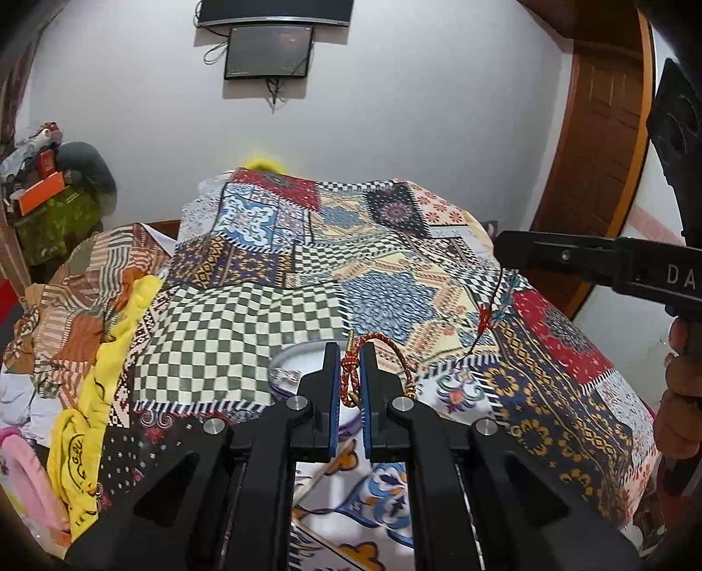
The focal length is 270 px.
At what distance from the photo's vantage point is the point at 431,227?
0.69 m

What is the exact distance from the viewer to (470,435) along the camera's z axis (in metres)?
0.06

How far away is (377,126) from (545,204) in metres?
1.46

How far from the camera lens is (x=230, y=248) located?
1.428ft

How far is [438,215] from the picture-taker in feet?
2.35

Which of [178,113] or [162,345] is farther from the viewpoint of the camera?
[178,113]

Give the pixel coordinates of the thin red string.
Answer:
[485, 316]

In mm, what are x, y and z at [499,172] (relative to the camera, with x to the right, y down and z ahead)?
(1051, -782, 1591)

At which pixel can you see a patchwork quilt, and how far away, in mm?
[307,272], 437 mm

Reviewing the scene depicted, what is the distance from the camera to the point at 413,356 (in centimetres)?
27.7

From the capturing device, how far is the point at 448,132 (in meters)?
1.35

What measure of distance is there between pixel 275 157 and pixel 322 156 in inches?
9.71

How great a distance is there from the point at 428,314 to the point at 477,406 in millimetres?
135

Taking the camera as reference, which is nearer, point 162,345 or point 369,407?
point 369,407

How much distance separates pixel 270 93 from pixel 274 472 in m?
1.41

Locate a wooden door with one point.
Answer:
(601, 145)

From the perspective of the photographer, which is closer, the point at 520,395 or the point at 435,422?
the point at 435,422

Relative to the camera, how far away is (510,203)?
70.27 inches

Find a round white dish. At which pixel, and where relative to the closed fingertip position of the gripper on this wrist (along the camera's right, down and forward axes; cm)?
(292,365), offset (-5.6, 4.4, 11.3)

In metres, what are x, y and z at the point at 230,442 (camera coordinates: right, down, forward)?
(-0.035, 0.046, 0.062)

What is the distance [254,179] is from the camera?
2.022 feet

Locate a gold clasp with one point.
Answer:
(410, 389)
